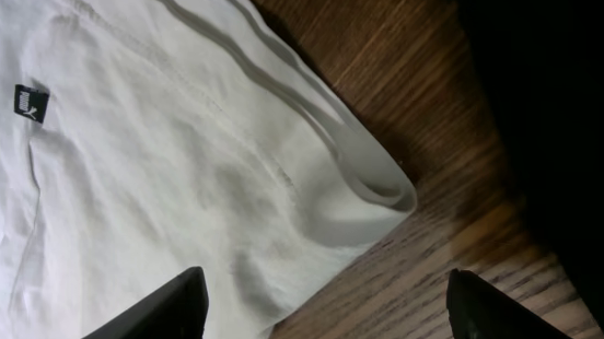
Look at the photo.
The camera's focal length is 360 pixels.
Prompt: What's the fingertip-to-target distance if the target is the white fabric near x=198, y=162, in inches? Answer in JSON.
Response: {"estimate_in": 2.9}

